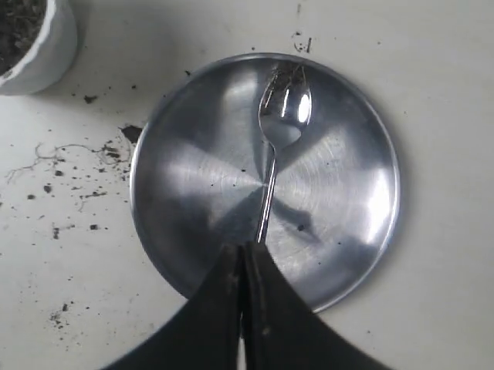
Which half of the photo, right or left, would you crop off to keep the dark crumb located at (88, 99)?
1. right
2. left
1
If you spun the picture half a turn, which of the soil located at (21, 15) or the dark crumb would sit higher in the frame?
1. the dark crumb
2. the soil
1
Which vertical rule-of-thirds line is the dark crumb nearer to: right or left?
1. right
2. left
2
